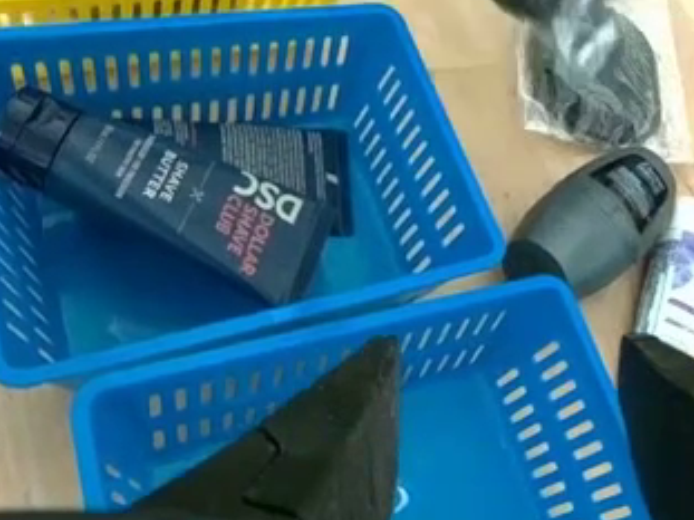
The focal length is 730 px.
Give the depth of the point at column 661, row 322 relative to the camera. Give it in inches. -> From the lens, the point at column 661, row 322 is about 11.5 in away.
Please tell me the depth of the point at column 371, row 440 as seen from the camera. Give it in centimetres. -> Looking through the camera, the point at column 371, row 440 is about 8.2 cm away.
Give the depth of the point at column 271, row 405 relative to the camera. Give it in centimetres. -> The depth of the point at column 271, row 405 is 23.5 cm.
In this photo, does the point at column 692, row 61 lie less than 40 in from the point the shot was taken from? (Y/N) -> Y.
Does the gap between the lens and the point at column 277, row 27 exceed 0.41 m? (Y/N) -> N.
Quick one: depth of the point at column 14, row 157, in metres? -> In this image, the depth of the point at column 14, row 157 is roughly 0.221 m.
